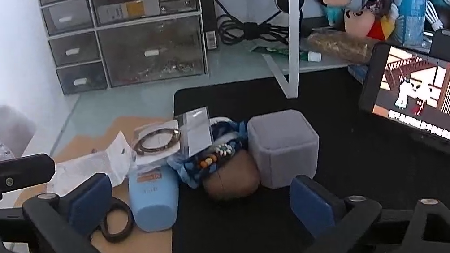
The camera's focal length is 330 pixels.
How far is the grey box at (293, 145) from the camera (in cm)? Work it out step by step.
Actual size ~ 5.3 cm
Opposite edges: (252, 155), (318, 140)
Size in the image = sqrt((318 - 252)**2 + (155 - 140)**2) = 68 px
Depth = focal length * actual size / size in the image = 330 * 5.3 / 68 = 25.7 cm
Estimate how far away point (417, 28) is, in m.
0.459
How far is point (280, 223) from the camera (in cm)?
22.7
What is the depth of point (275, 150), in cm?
24.1
